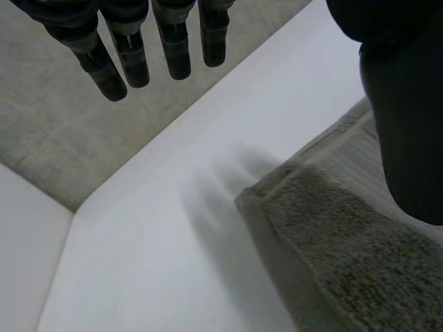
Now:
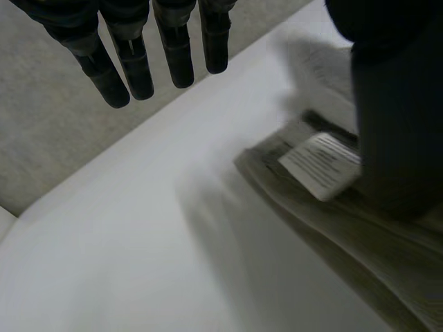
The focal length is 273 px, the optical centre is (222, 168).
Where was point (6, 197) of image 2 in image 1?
[61, 192]
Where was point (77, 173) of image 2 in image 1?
[134, 159]
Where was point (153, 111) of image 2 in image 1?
[210, 84]
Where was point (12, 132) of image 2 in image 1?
[64, 118]
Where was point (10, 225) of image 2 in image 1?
[69, 221]
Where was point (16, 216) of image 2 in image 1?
[73, 212]
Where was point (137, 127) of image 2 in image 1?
[194, 104]
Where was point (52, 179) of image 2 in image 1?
[107, 168]
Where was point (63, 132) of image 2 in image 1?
[116, 115]
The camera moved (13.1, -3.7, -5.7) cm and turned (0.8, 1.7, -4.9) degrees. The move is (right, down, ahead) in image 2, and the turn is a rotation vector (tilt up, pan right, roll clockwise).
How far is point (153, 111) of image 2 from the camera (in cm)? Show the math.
Same point in image 1: (210, 84)
Lens distortion: small
Corrected for the turn = (210, 84) rotated by (-0.8, -1.7, 4.9) degrees = (209, 87)
Shift in x = 209 − 153 = 56 px
Pixels from centre = 209 − 222 = -13 px
Depth = (focal length × move right − pixels from centre × move ahead) ÷ shift = (273 × 13.1 − (-13) × (-5.7)) ÷ 56 = (3576.3 − 74.1) ÷ 56 = 3502.2 ÷ 56 = 62.5 cm
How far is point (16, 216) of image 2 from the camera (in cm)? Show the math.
Same point in image 1: (73, 212)
Lens distortion: small
Corrected for the turn = (73, 212) rotated by (-0.8, -1.7, 4.9) degrees = (59, 203)
Shift in x = 59 − 16 = 43 px
Pixels from centre = 59 − 222 = -163 px
Depth = (focal length × move right − pixels from centre × move ahead) ÷ shift = (273 × 13.1 − (-163) × (-5.7)) ÷ 43 = (3576.3 − 929.1) ÷ 43 = 2647.2 ÷ 43 = 61.6 cm
